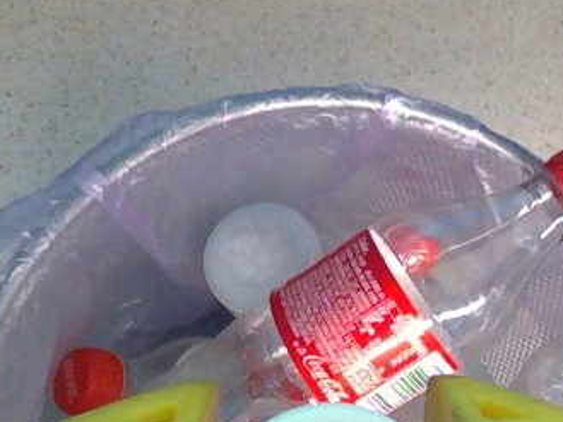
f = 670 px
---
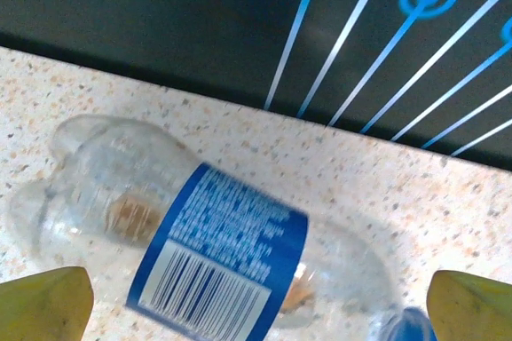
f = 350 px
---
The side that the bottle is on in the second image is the left.
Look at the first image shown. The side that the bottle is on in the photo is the right.
